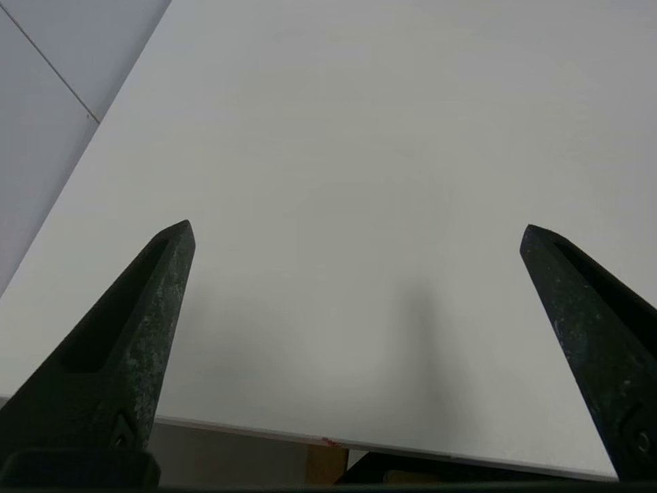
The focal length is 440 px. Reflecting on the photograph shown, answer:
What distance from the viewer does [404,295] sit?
0.193 metres

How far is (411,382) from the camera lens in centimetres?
17.2

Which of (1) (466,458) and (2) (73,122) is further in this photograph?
(2) (73,122)

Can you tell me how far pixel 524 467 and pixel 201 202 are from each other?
19.9 cm

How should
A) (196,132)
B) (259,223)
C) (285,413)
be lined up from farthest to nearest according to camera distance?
(196,132), (259,223), (285,413)

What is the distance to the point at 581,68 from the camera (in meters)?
0.243

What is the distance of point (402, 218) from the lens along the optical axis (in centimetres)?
21.5

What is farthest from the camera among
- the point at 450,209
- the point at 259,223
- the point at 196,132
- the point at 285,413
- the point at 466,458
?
the point at 196,132

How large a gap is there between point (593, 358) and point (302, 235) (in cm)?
15.0

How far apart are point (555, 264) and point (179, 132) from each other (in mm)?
252

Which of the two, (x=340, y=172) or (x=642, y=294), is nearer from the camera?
(x=642, y=294)

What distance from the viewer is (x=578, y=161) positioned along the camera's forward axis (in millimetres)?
211

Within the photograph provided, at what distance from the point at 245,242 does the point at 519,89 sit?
17.2 cm

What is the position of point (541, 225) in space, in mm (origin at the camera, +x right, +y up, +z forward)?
(95, 9, 197)

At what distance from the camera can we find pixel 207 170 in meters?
0.265

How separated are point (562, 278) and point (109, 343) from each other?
9.8 centimetres

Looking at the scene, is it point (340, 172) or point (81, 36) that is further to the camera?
point (81, 36)

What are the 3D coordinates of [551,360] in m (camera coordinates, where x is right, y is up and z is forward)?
(0.084, -0.043, 0.165)

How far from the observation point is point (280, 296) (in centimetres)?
20.6

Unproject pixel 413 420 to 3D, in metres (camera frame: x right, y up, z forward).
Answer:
(0.032, -0.065, 0.164)

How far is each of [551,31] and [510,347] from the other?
0.664 feet

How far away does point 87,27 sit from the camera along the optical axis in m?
0.312

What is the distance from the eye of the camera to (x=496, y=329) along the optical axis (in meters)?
0.176
